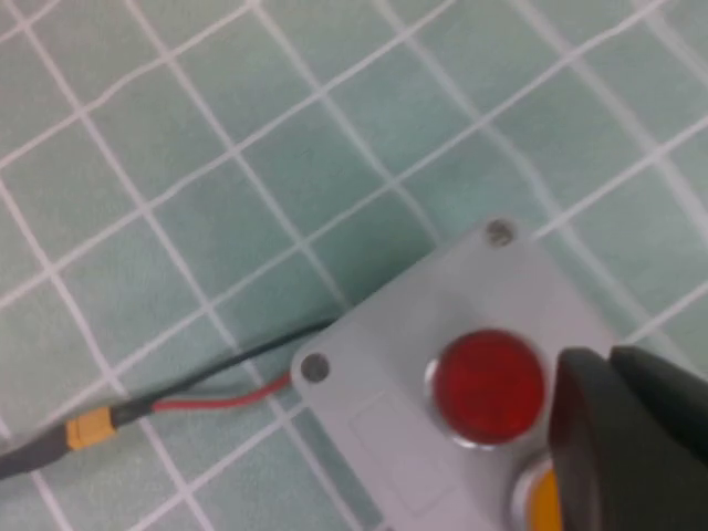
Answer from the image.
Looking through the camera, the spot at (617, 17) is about 27.4 cm away.
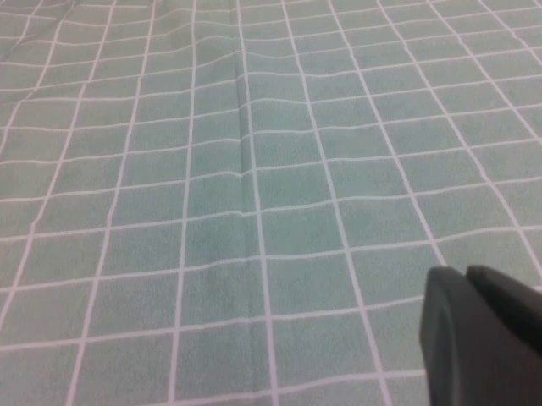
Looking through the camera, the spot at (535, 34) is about 44.8 cm away.
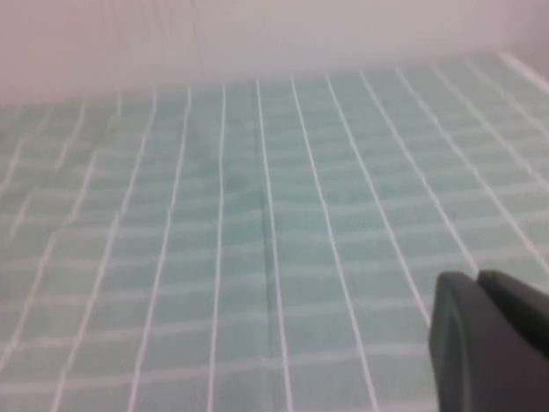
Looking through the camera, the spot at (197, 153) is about 59.0 cm away.
